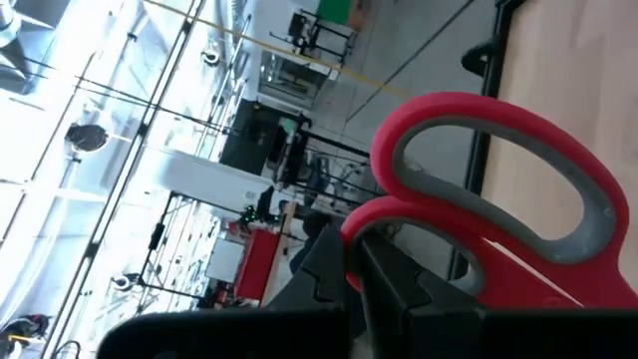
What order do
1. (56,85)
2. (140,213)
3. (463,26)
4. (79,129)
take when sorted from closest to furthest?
(463,26) < (56,85) < (79,129) < (140,213)

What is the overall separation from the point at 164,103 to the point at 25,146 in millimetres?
1549

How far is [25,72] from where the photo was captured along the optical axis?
2.36 metres

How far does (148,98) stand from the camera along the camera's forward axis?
398.4 cm

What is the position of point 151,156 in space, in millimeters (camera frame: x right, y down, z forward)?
(-1899, -298, 3576)

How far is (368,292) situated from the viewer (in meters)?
0.09

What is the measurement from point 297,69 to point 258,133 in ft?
7.82

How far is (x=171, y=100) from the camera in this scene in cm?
406.8

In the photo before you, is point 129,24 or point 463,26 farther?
point 129,24

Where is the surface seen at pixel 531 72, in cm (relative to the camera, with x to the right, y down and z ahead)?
(30.3, -15.9, 46.0)

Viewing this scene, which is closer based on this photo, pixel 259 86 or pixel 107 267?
pixel 107 267

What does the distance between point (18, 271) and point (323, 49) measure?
4.82 meters

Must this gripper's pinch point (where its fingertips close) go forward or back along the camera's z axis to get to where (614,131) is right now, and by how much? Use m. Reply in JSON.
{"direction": "forward", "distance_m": 0.214}

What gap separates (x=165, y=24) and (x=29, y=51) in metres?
1.92

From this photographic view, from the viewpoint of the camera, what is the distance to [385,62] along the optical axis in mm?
4168

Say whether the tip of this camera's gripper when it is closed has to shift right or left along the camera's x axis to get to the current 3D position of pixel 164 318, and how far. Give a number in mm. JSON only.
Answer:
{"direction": "left", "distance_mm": 27}

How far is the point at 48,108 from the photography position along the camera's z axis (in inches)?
111.32

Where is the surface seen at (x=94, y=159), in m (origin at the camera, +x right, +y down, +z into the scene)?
(-2.514, -0.263, 3.535)

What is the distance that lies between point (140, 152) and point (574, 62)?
4031 mm

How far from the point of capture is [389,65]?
3985mm

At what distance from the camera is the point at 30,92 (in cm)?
256.7

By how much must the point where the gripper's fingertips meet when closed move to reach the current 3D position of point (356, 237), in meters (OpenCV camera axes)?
(0.000, -0.003, -0.012)

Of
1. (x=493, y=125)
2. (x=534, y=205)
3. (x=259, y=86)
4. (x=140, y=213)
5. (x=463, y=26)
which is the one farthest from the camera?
(x=259, y=86)

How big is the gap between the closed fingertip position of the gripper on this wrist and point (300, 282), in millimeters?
44

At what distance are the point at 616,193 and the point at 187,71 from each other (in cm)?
471.6

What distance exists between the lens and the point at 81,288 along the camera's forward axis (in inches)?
126.36

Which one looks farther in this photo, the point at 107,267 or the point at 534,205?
the point at 107,267
